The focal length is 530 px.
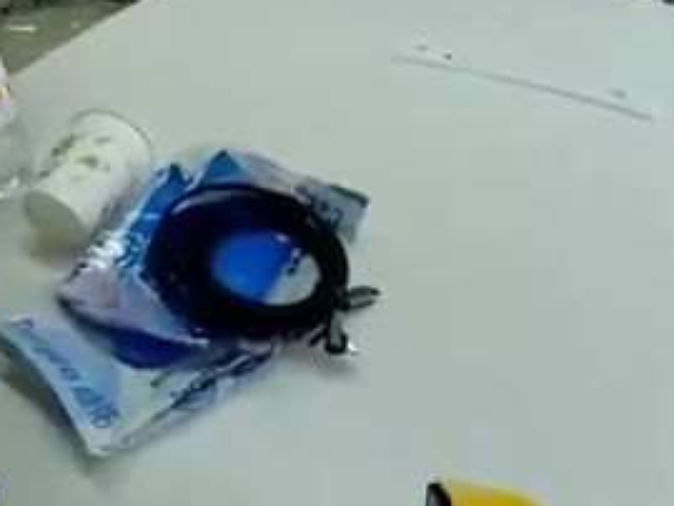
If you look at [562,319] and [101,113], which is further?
[101,113]

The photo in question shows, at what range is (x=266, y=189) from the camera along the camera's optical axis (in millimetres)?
325

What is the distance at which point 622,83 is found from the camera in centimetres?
52.8

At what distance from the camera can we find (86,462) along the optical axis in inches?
8.50

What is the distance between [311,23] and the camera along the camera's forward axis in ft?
2.073

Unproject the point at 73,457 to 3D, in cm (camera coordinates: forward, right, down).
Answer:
(21.7, -12.1, 10.0)

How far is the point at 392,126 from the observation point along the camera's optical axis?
437 millimetres

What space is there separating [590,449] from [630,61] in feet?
1.822

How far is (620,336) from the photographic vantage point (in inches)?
11.00

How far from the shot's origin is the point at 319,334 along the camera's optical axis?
0.266m

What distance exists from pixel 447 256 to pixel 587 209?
0.130 meters

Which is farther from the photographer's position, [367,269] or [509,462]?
[367,269]

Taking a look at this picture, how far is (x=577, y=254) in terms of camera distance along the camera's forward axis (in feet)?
1.076

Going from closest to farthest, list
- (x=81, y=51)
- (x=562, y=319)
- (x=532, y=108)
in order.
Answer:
(x=562, y=319)
(x=532, y=108)
(x=81, y=51)

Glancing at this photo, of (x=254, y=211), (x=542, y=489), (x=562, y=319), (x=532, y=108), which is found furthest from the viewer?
(x=532, y=108)

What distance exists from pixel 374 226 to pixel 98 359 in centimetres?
18.8

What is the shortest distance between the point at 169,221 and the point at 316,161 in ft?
0.455

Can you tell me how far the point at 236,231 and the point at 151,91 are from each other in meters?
0.272

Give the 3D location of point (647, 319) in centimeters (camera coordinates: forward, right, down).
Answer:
(28.9, 19.8, 3.9)

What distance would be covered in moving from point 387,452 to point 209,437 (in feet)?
0.273

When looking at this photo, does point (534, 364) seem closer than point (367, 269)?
Yes

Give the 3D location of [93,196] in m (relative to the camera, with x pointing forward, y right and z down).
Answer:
(0.304, -0.150, -0.036)

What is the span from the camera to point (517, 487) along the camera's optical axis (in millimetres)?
218
